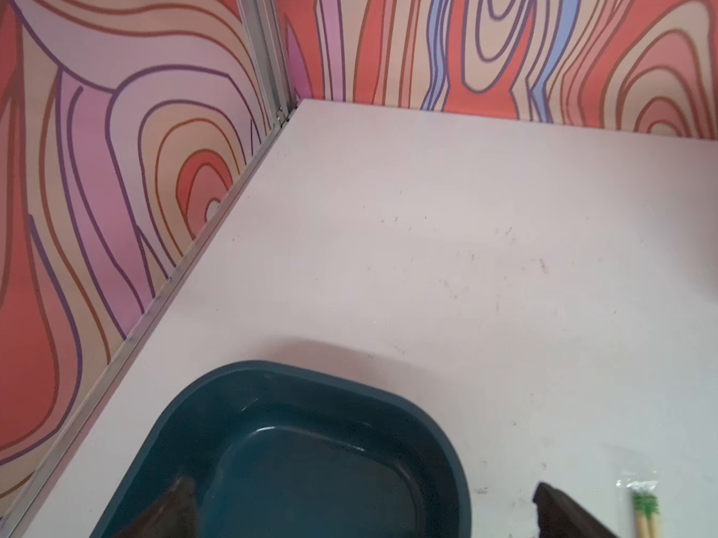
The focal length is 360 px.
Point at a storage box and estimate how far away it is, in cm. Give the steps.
Pixel: (454, 469)
Edges: (112, 496), (469, 496)
Apparent size = 469 − 112 = 357 px
Actual size ≈ 16.4 cm
Distance from the camera = focal length × actual size ÷ apparent size = 360 × 16.4 ÷ 357 = 16.5 cm
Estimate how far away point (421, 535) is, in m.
0.207
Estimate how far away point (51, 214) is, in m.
0.264
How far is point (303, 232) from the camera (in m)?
0.347
